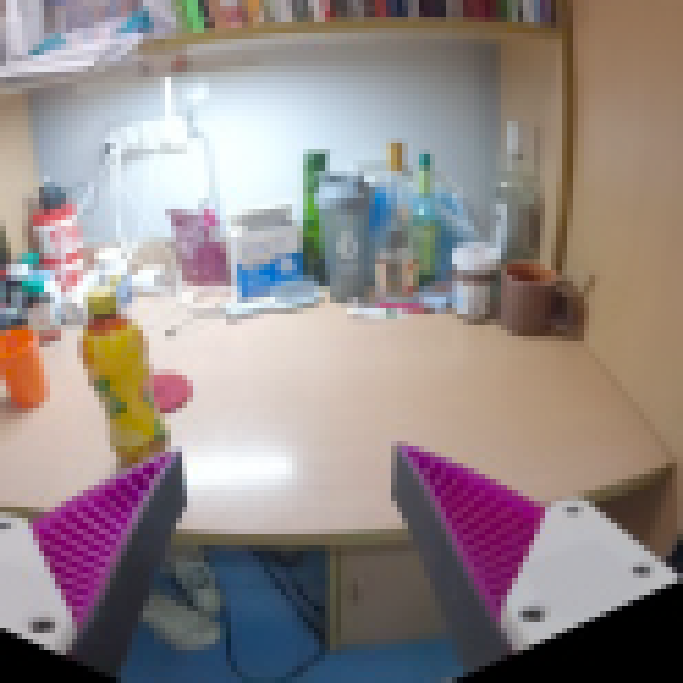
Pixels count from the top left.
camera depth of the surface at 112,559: 3.4 in.
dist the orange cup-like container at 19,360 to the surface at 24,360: 0.3 in.
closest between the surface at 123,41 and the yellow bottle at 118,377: The yellow bottle at 118,377.
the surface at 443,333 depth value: 29.5 in.
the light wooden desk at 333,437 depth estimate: 21.7 in.
